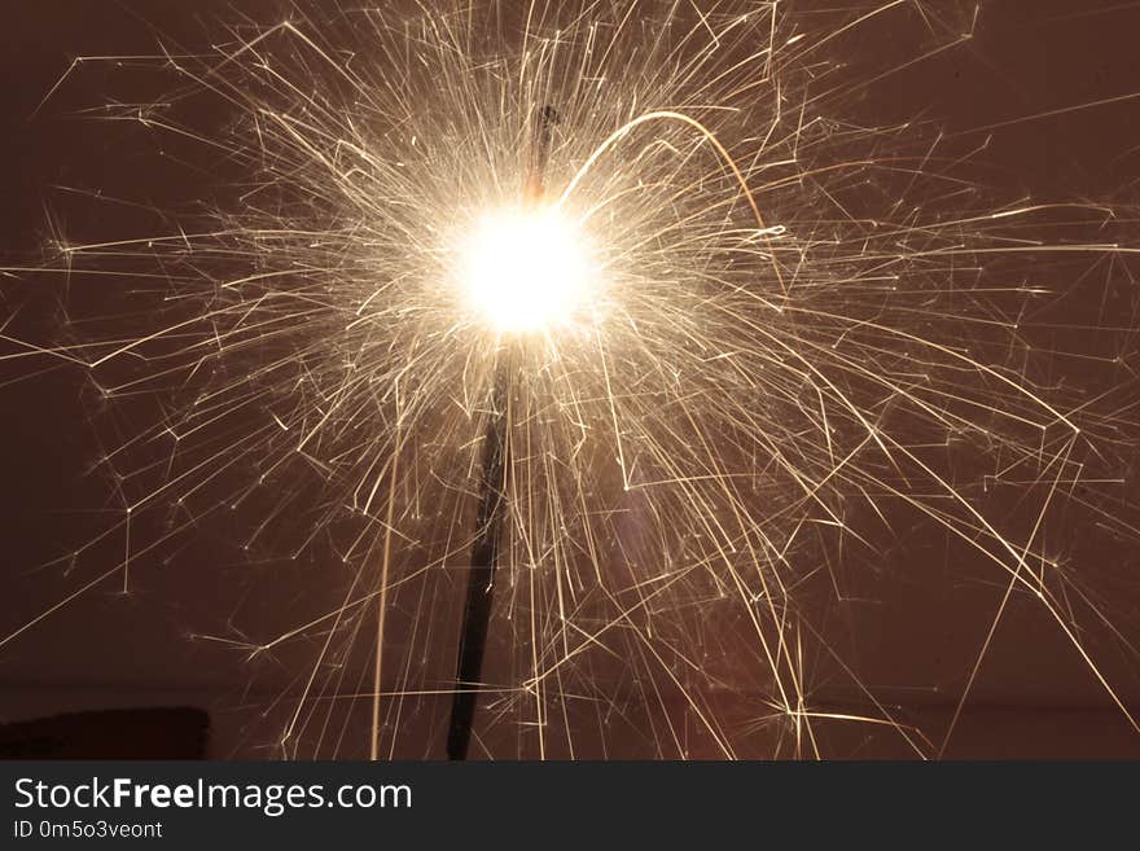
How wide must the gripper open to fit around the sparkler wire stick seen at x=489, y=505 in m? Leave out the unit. 0.004
